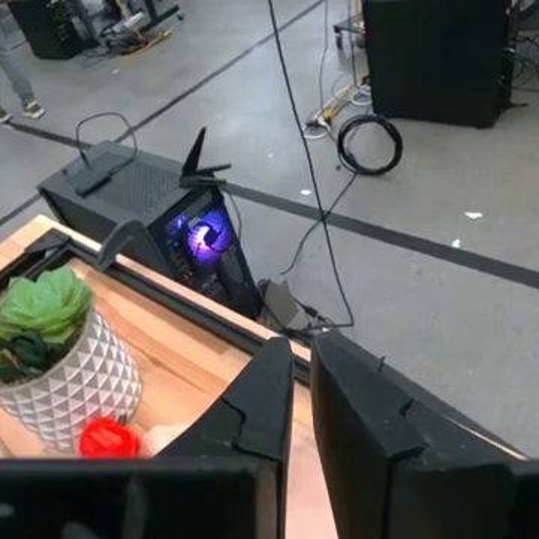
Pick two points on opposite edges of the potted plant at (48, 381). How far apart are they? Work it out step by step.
True size ≈ 15.2 cm
Edge pixels: (0, 302), (79, 432)
Size in the image = sqrt((79 - 0)^2 + (432 - 302)^2) = 152 px
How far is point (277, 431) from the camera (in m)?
0.066
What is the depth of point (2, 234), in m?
2.668
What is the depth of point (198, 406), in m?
0.533
